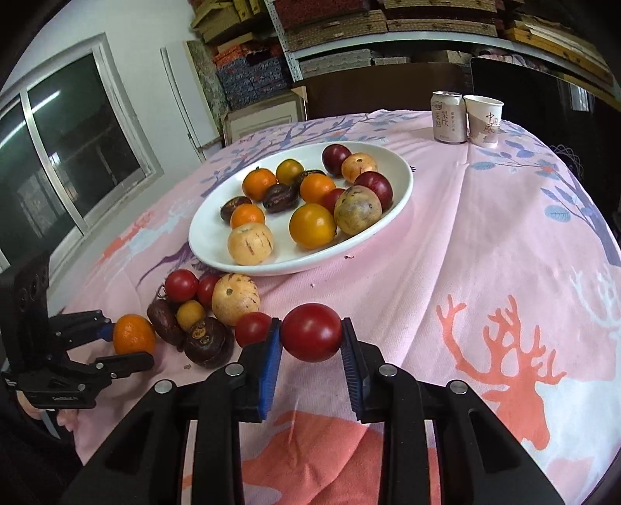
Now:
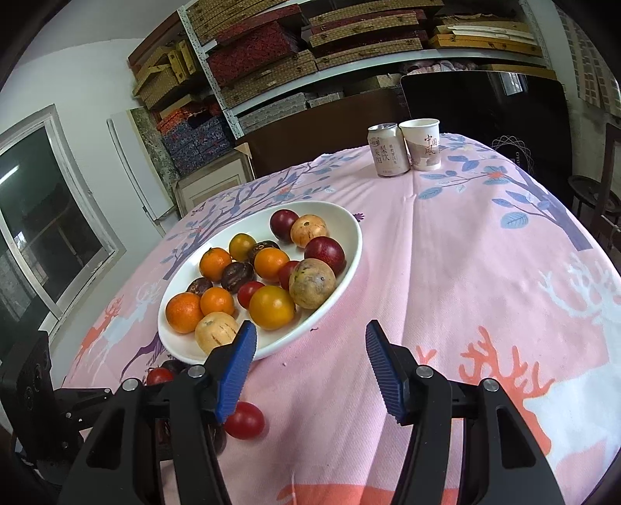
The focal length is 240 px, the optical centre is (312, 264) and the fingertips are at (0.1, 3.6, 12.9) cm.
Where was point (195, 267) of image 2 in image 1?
[237, 185]
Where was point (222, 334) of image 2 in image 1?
[257, 242]
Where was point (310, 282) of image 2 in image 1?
[358, 206]
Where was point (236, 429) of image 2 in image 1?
[249, 340]
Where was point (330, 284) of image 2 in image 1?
[377, 214]
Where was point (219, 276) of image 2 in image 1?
[261, 195]
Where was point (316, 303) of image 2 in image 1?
[358, 228]
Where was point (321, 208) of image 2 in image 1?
[375, 150]
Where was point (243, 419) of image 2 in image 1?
[258, 330]
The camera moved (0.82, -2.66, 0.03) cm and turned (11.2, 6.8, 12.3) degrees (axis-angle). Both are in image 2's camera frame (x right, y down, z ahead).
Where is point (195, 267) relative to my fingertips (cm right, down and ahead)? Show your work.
Match in image 1: (237, 185)
Lens distortion: too large to triangulate
Depth by eye ≈ 32.4 cm
Right of the camera ≈ -17.2 cm
Down from the camera ≈ 0.4 cm
From the fingertips = (right, down, depth) - fingertips = (-17.2, 0.4, 32.4) - (0.1, 3.6, 12.9) = (-17.3, -3.2, 19.5) cm
Would closing now pinch that exact spot? no
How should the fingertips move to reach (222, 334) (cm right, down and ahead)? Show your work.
Match in image 1: (257, 242)
Lens distortion: too large to triangulate
Depth by eye ≈ 18.2 cm
Right of the camera ≈ -7.3 cm
Down from the camera ≈ 5.7 cm
From the fingertips = (right, down, depth) - fingertips = (-7.3, 5.7, 18.2) - (0.1, 3.6, 12.9) = (-7.4, 2.1, 5.3) cm
Would closing now pinch that exact spot? no
